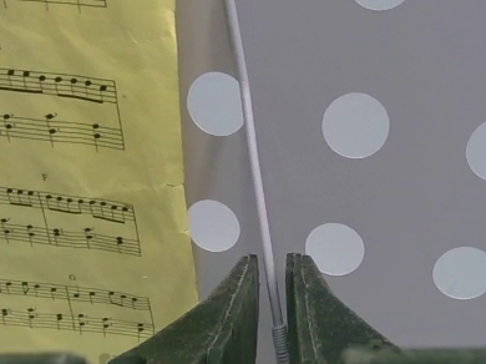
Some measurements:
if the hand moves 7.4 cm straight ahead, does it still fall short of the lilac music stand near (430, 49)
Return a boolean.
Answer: False
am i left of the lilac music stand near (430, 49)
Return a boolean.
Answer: True
